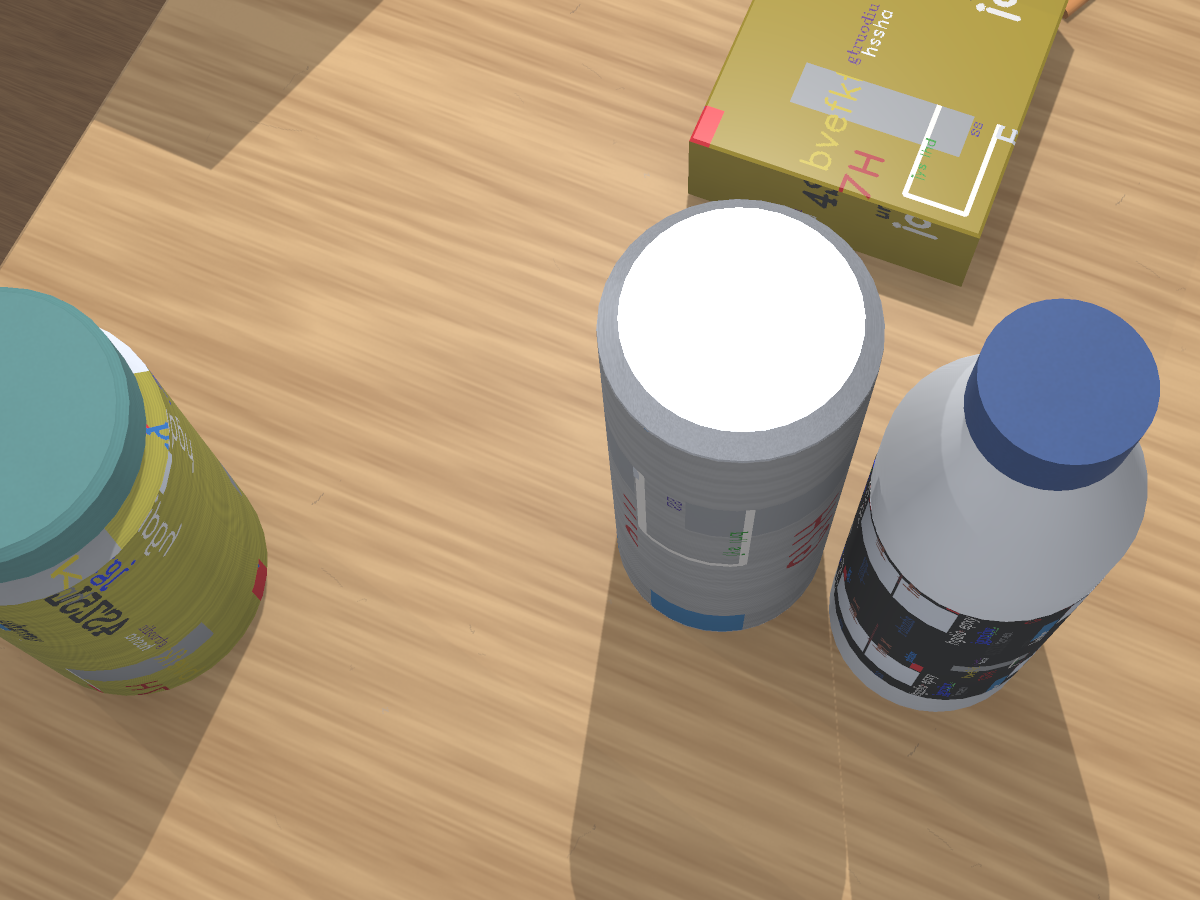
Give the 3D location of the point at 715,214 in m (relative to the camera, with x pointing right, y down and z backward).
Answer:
(0.022, -0.044, -0.300)

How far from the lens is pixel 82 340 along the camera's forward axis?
0.320m

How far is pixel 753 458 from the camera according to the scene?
28.7 cm

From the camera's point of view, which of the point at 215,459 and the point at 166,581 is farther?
the point at 215,459

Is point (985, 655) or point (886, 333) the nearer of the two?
point (985, 655)

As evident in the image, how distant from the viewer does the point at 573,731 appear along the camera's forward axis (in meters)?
0.402

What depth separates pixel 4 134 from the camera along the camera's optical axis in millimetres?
1583

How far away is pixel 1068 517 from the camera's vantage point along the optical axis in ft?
0.934

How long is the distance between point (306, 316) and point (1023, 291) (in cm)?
19.7

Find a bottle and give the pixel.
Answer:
(996, 505)

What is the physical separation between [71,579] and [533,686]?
0.127m

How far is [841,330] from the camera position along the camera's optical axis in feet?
0.955

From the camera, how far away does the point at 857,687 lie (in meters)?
0.403

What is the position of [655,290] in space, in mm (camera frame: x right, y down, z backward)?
(10, -29, -295)

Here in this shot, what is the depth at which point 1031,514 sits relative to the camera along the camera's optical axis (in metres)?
0.284

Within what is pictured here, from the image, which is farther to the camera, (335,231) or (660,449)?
(335,231)

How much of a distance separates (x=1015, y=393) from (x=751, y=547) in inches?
3.35

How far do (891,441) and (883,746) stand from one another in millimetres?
116
